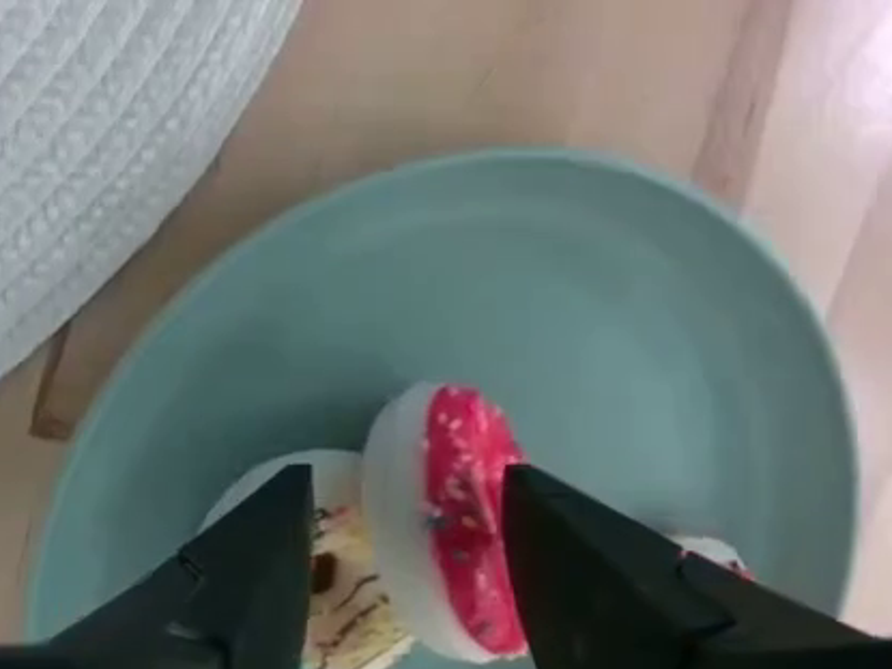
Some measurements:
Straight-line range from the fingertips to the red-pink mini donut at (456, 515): 6 millimeters.
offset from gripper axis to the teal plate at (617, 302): 45 millimeters to the right, then 21 millimeters up.
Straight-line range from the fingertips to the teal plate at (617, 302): 69 millimeters.
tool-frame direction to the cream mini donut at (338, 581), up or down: Down.
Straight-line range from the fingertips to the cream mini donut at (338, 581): 28 millimeters.
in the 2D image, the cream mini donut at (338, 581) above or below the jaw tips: Below.
